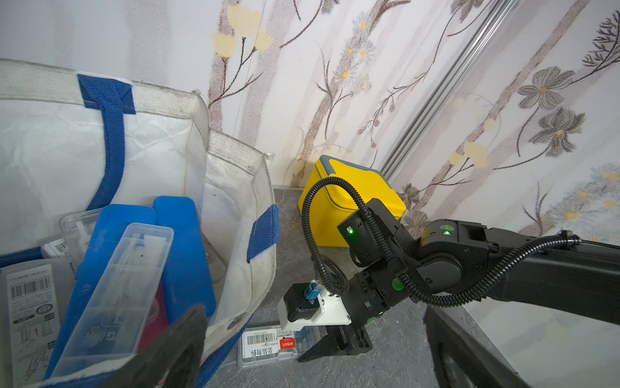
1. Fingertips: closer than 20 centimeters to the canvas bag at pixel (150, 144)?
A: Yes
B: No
B: No
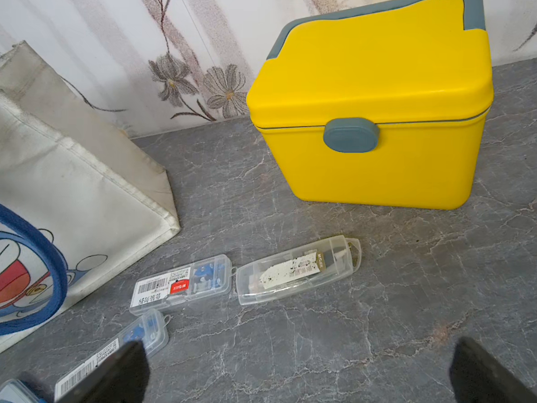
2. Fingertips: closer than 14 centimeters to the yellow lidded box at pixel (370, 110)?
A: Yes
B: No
B: No
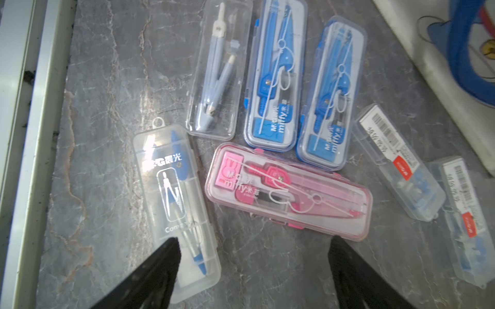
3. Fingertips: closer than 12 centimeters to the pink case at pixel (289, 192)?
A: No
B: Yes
B: Yes
